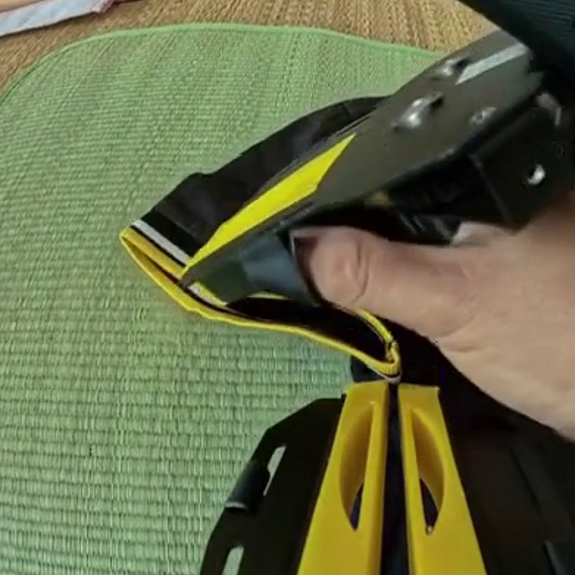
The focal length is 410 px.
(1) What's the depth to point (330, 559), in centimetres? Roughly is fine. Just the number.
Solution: 6
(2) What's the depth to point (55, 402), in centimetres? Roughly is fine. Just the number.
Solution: 20
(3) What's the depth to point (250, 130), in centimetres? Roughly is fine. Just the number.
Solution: 31
